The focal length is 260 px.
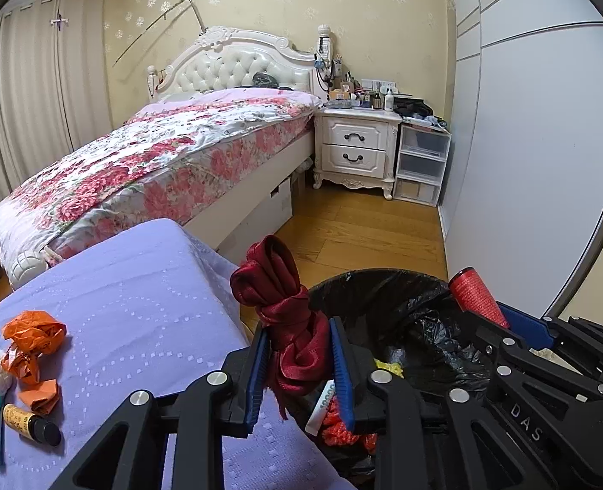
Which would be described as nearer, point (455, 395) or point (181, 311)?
point (455, 395)

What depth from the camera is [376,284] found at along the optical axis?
12.76 inches

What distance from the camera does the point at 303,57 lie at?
61.34 inches

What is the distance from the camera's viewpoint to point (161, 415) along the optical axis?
58 millimetres

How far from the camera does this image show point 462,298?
0.143m

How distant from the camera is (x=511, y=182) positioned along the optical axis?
1.726 ft

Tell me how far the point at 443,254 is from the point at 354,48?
1542 millimetres

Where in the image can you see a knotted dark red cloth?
(290, 314)

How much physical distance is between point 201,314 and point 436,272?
1.149 meters

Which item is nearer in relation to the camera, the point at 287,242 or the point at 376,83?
the point at 287,242

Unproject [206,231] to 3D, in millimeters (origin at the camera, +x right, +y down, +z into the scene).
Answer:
(-314, -49, 820)

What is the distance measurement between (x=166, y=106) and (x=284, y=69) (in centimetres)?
99.3

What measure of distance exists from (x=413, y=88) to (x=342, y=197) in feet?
3.298

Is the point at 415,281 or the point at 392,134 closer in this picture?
the point at 415,281

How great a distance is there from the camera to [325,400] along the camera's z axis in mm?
254

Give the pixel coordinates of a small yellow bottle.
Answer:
(24, 422)

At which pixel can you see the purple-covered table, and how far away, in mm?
(133, 284), 207 mm

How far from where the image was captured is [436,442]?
51 millimetres

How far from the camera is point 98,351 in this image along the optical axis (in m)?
0.146

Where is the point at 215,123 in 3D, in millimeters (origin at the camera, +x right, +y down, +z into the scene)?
(-304, -440, 832)
